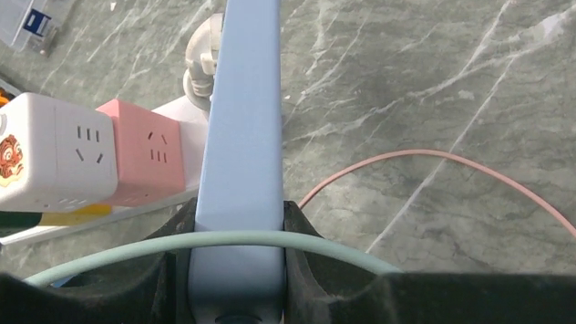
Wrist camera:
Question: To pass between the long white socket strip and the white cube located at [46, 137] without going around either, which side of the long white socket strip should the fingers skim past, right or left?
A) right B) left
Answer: B) left

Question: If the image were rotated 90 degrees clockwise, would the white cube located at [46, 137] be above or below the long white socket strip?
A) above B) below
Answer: A) above

